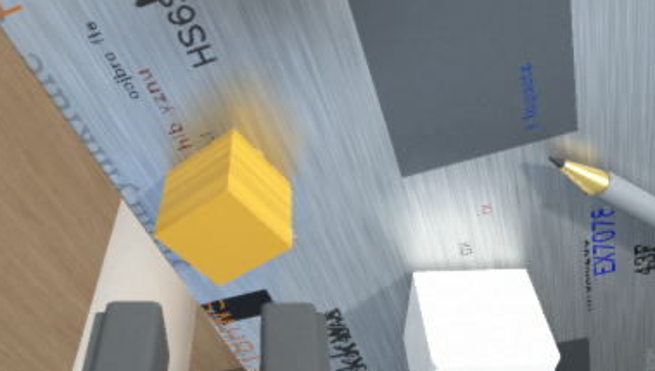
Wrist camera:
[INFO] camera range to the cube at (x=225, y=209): 15 centimeters.
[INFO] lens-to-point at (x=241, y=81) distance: 16 centimeters.
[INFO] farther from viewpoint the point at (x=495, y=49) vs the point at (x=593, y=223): The point at (x=593, y=223).
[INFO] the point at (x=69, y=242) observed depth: 118 centimeters.
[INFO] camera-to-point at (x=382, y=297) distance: 22 centimeters.
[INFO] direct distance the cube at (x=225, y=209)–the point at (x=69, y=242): 115 centimeters.
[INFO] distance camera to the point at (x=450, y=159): 18 centimeters.
